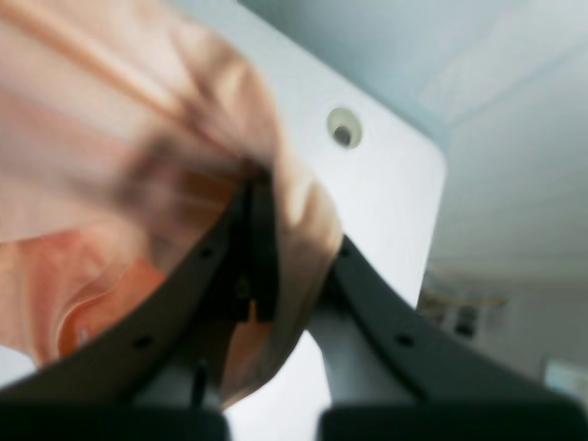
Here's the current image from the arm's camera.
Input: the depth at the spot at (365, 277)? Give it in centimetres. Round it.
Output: approx. 8 centimetres
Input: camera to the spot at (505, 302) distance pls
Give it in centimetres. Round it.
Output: approx. 149 centimetres
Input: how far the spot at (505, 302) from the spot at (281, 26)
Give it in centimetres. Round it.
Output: approx. 147 centimetres
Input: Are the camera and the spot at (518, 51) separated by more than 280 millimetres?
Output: yes
